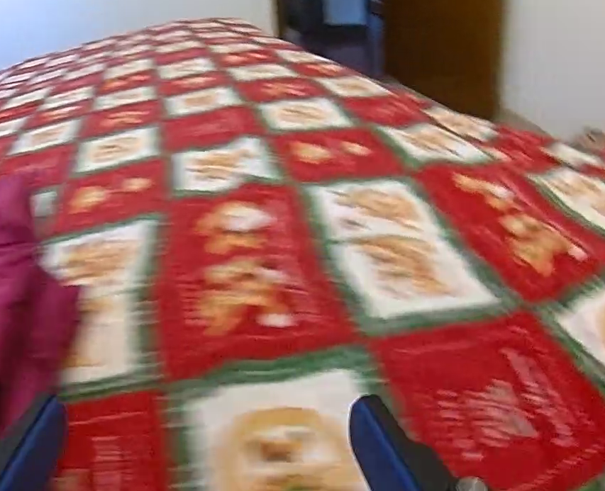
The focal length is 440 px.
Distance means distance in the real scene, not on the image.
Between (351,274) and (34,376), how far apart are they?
6.40 inches

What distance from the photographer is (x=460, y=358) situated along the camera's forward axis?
182mm

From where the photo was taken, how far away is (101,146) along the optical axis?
1.296ft

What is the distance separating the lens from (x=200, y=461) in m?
0.142

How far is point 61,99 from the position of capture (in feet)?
1.874

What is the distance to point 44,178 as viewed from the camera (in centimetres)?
34.8

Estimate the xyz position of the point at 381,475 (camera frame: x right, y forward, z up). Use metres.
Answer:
(0.020, 0.087, -0.050)

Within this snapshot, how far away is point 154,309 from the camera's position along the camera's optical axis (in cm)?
20.8

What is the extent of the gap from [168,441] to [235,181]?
20.5 cm

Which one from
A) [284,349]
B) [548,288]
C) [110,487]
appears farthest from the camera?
[548,288]

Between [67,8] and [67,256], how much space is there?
6.696 ft

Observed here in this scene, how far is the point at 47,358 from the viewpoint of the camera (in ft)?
0.550

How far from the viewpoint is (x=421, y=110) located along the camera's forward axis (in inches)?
17.74

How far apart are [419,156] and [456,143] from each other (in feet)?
0.173

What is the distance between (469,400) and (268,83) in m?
0.455

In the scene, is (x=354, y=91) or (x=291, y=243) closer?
(x=291, y=243)

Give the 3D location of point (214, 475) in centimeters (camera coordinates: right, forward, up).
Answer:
(-2.9, 13.8, -8.2)

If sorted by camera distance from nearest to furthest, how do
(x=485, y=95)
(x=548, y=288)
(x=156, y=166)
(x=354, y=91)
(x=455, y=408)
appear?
(x=455, y=408), (x=548, y=288), (x=156, y=166), (x=354, y=91), (x=485, y=95)

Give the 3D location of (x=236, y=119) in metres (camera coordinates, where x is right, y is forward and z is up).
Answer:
(-0.062, 0.418, 0.126)

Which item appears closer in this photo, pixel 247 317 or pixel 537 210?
pixel 247 317

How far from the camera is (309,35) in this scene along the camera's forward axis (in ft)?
12.272

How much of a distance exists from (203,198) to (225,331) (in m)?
0.126

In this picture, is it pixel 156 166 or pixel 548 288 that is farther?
pixel 156 166
